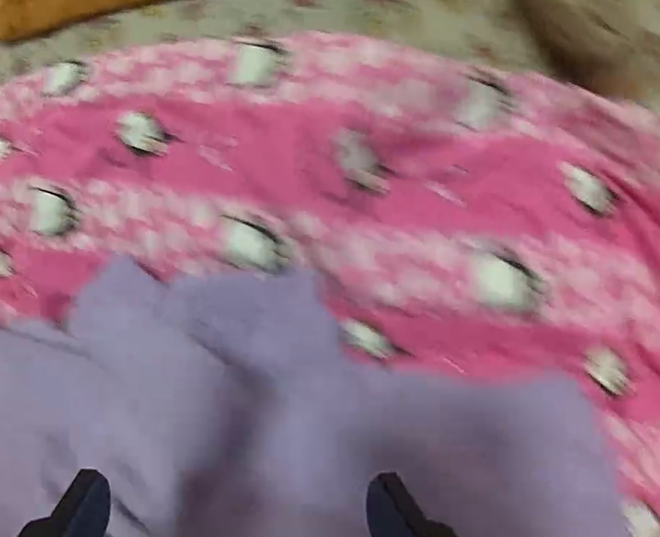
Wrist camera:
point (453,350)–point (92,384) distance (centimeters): 24.8
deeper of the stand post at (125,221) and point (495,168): stand post not found
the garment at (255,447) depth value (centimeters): 21.8
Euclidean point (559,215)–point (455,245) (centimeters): 8.5
